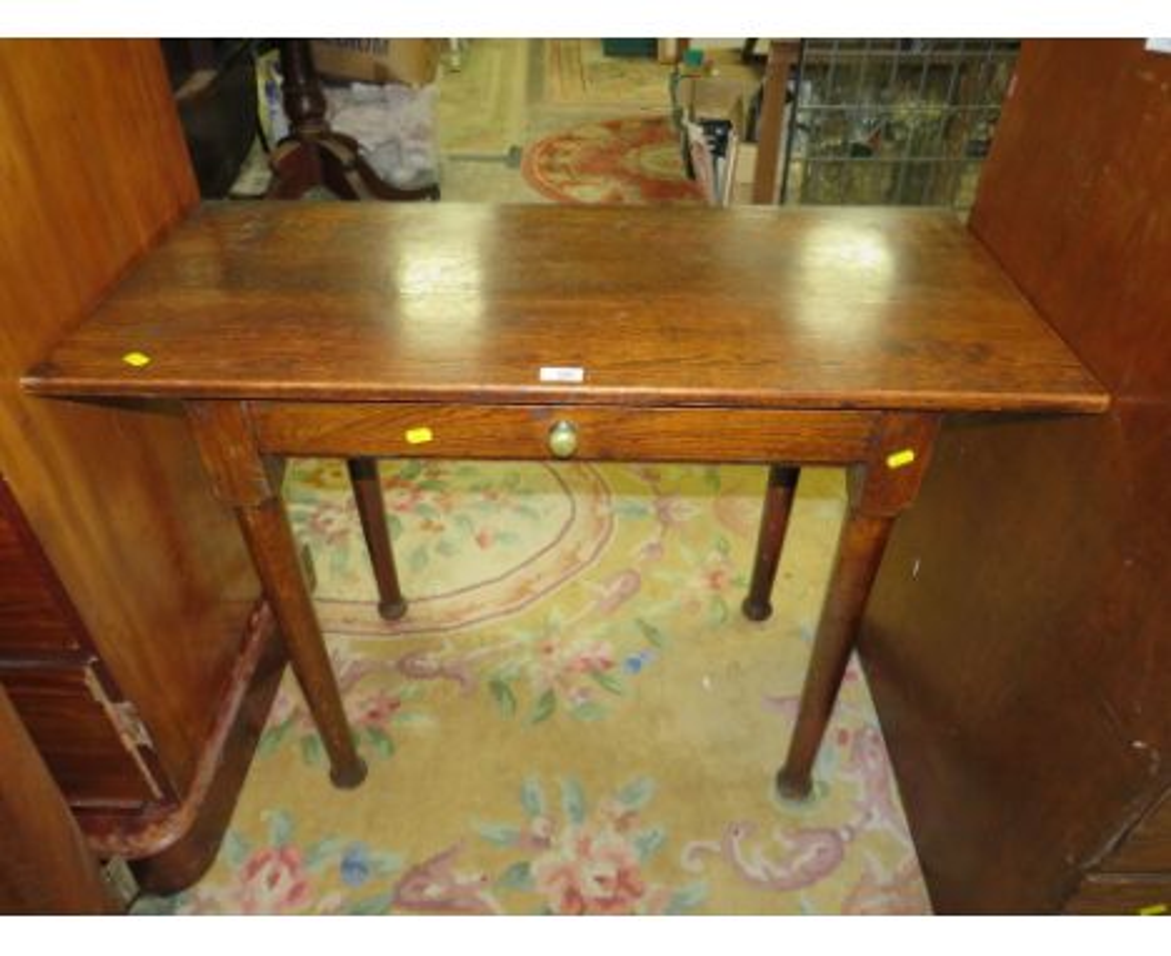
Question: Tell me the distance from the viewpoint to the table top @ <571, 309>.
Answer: 105.2 centimeters

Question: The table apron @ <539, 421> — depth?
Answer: 98.9 centimeters

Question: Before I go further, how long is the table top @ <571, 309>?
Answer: 89.0 centimeters

